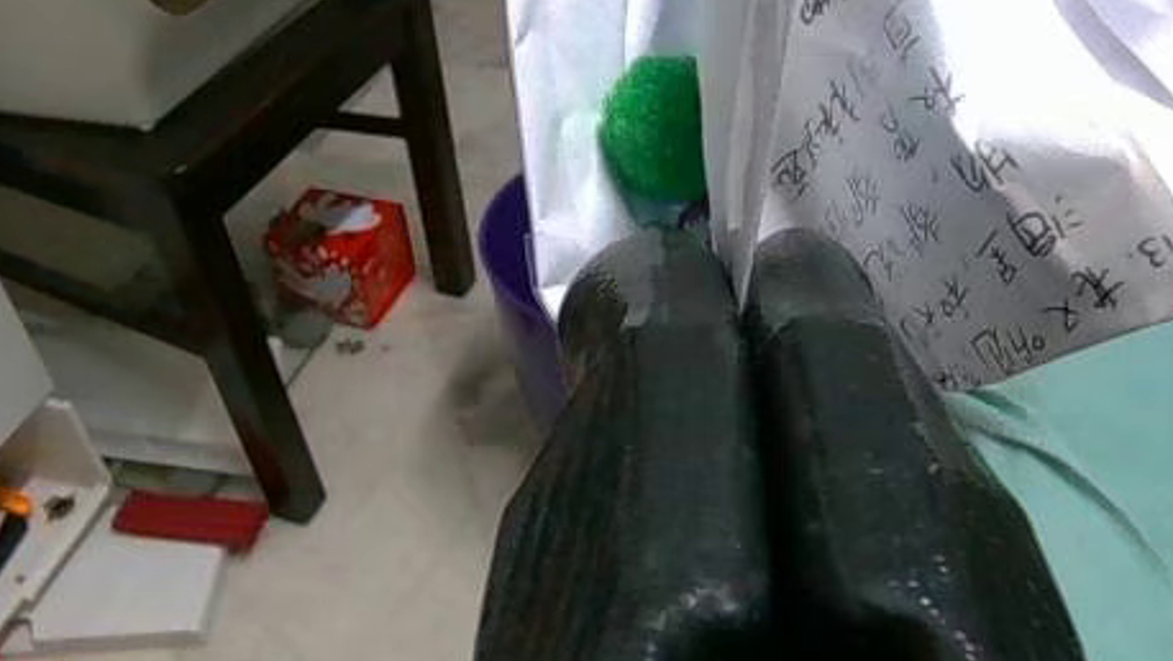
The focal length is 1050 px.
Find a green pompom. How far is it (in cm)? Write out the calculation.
Position in the image: (651, 111)
Endpoints: (645, 57), (655, 197)
Apparent span = √((655 - 645)² + (197 - 57)²) = 140 px
Physical span ≈ 1.7 cm
Depth = focal length × physical span / apparent span = 1050 × 1.7 / 140 = 12.8 cm
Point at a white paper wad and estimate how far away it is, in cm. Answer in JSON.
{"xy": [971, 34], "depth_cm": 10.3}
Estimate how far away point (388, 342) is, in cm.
127.0
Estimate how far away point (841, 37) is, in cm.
10.7
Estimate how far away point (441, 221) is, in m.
1.260
